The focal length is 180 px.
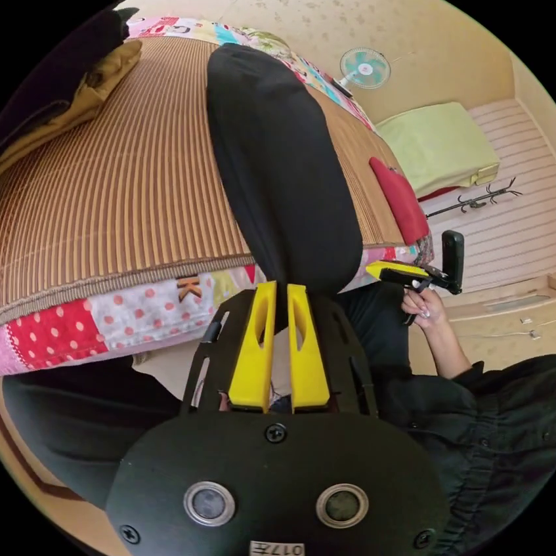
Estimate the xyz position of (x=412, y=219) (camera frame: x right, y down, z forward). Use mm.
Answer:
(521, -238, 591)

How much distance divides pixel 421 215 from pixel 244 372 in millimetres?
914

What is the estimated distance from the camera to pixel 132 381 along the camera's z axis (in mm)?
213

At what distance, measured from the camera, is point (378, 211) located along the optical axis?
51.5 cm

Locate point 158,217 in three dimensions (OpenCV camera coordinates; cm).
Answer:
(-12.1, -6.3, 16.2)

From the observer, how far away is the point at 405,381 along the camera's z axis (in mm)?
283

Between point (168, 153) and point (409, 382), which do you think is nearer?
point (168, 153)

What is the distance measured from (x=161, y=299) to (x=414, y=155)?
241.2 centimetres

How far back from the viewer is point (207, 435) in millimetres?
41

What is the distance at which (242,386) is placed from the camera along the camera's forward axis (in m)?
0.062

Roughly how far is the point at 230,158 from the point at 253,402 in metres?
0.254

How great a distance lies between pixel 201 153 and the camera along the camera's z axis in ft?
0.677

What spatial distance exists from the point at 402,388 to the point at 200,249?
16.13 inches

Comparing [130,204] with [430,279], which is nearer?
[130,204]

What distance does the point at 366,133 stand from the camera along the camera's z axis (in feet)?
2.564

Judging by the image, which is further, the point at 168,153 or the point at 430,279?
the point at 430,279

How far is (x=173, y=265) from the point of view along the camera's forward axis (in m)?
0.161
